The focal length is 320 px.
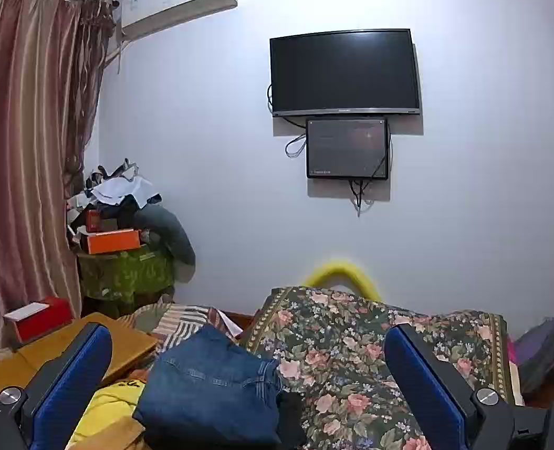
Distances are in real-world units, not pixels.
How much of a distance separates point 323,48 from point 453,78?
2.174 feet

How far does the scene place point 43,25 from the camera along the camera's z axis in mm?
1389

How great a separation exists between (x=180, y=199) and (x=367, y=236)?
109.4cm

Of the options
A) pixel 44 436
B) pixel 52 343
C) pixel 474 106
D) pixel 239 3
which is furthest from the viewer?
pixel 239 3

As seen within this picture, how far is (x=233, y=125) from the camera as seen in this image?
1711mm

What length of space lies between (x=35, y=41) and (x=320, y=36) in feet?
5.641

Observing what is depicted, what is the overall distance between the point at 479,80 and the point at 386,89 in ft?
1.659

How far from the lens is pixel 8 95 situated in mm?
1266

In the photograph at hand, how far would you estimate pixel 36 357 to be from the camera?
0.698 meters

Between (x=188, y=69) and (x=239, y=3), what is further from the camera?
(x=188, y=69)

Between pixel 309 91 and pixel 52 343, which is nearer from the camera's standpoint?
pixel 52 343

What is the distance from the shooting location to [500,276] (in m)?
1.351

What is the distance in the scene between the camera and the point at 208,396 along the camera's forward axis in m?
0.480

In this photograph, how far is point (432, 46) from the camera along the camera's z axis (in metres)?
1.291

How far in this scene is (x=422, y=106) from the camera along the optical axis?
1.371 m

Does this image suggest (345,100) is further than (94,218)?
No

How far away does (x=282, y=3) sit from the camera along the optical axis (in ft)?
4.879

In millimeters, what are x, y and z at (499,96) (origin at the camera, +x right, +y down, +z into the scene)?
(1105, -632, 1224)

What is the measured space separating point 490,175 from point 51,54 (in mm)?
2621

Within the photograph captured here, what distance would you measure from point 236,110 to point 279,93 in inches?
11.29

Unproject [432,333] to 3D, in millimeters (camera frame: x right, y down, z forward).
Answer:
(423, 284, 765)

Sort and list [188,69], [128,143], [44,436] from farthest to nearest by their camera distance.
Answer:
[128,143] > [188,69] > [44,436]

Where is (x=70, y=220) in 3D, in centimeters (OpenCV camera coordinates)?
(-124.3, -3.6, 167.4)
